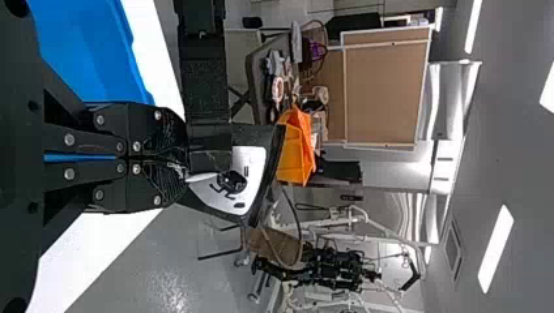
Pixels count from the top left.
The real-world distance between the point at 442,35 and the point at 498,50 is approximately 5.0 ft.
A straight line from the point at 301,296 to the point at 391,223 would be 6.8 ft long.
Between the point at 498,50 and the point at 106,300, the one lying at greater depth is the point at 498,50.
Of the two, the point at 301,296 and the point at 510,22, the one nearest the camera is the point at 510,22.
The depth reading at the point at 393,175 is 15.9 ft.
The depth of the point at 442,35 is 15.6 ft.
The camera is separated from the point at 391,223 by 16.5 ft.
